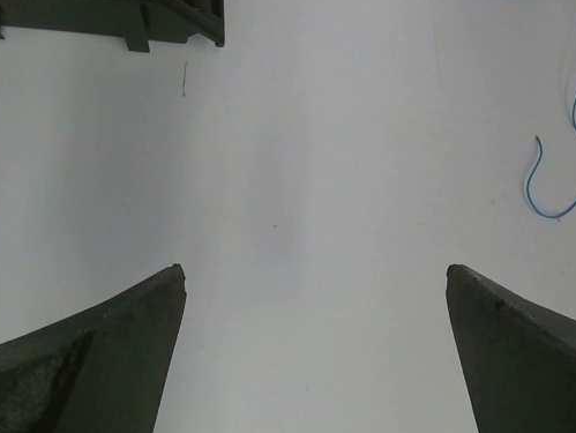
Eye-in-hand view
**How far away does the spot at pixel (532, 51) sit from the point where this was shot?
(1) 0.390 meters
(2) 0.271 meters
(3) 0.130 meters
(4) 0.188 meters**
(1)

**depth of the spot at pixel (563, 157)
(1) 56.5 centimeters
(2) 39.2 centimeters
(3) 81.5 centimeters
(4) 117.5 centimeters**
(2)

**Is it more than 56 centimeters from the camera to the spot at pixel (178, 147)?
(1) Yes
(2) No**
(2)

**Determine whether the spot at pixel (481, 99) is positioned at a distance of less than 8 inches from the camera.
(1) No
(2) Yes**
(1)

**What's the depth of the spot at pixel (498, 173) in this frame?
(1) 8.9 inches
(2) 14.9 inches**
(2)

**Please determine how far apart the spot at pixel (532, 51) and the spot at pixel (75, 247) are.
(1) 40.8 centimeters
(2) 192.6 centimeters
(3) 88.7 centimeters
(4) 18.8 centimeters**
(1)

